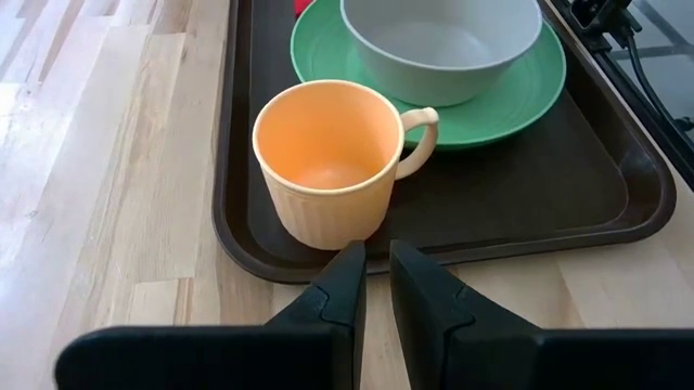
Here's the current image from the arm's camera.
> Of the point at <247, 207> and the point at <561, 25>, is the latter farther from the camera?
Yep
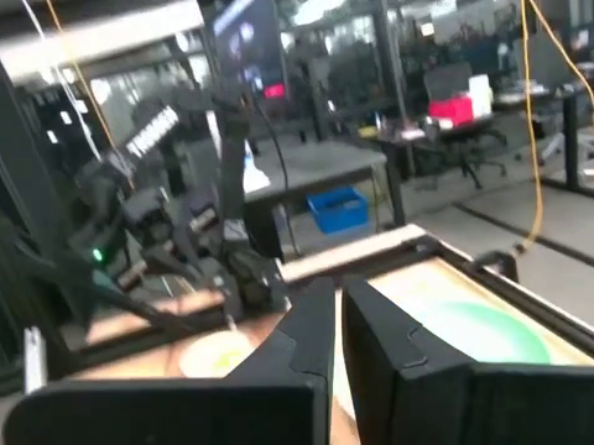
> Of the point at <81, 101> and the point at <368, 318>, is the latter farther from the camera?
Nope
